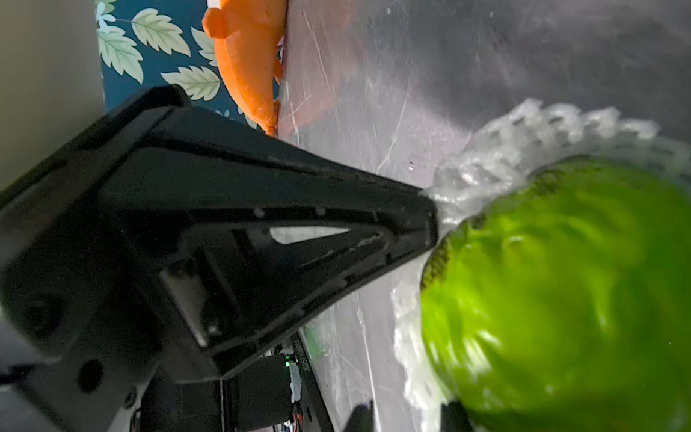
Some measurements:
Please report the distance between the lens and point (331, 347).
0.368m.
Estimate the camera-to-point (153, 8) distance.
0.555m.
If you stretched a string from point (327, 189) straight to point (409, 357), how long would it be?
0.049m.
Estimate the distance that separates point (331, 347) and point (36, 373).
0.294m.
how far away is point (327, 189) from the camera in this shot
0.110m.
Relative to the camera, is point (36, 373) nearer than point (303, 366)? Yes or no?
Yes.
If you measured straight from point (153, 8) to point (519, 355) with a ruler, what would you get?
0.622m.
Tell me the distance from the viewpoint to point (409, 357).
0.114m.
